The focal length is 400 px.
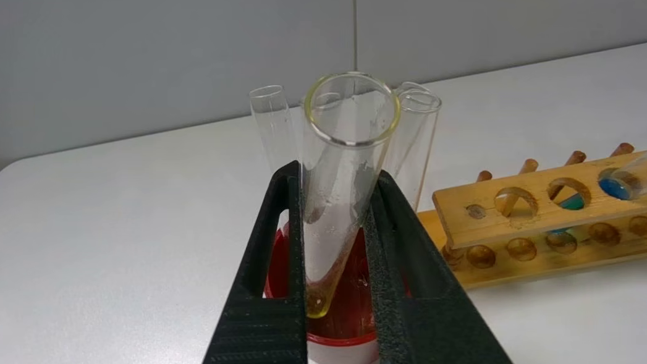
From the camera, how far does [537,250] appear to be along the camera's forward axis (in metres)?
0.29

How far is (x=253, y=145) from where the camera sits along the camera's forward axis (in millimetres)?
387

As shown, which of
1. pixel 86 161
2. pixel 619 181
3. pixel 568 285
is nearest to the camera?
pixel 619 181

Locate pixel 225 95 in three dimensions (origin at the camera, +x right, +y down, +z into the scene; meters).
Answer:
(-0.097, -0.085, 0.388)

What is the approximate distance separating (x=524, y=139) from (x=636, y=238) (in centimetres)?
11.4

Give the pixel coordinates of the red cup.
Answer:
(345, 339)

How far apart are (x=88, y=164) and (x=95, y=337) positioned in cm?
18.6

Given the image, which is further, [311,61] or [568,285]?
[311,61]

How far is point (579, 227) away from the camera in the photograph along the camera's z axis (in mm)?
296

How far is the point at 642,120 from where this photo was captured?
1.197 ft

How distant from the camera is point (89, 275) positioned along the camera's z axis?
1.041 feet

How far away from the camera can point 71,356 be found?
11.02 inches

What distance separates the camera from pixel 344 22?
34.8 cm

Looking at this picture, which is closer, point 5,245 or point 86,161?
point 5,245

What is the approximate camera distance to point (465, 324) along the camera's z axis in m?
0.08

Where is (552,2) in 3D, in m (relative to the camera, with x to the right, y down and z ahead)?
(0.202, -0.159, 0.368)

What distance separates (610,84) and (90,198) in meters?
0.51

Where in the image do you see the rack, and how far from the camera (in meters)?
(560, 216), 0.222 meters
